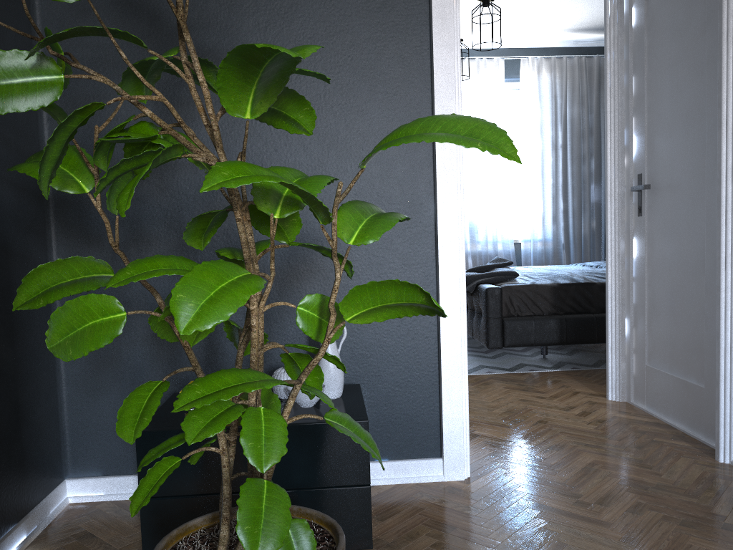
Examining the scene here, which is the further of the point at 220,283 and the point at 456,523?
the point at 456,523

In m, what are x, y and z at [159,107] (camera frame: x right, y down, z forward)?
(-0.72, -0.62, 2.21)

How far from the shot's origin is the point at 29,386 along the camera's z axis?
6.66 feet

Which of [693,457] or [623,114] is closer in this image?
[693,457]

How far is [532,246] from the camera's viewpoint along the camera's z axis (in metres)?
6.93

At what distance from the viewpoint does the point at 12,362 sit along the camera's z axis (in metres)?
1.93

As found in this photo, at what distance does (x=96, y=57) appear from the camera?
7.18 feet

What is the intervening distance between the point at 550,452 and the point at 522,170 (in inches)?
189

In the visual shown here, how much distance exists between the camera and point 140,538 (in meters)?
1.96

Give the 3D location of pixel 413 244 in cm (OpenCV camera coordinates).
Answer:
(17, -15, 230)

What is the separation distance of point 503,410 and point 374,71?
72.6 inches

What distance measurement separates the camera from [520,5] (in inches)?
231

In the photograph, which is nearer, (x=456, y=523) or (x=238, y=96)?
(x=238, y=96)

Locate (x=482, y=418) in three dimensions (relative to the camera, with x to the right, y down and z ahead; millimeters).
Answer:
(571, 655, 3117)

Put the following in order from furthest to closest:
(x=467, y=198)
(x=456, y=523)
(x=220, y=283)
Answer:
(x=467, y=198)
(x=456, y=523)
(x=220, y=283)

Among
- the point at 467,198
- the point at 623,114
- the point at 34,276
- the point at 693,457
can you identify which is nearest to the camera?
the point at 34,276

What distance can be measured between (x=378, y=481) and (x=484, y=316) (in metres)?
2.04

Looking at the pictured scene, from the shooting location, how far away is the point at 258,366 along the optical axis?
119 centimetres

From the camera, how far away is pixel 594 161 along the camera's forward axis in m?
6.91

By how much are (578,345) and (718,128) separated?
2865 mm

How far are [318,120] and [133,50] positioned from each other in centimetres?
68

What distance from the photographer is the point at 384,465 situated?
7.65 feet

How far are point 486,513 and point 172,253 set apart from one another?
1384 millimetres
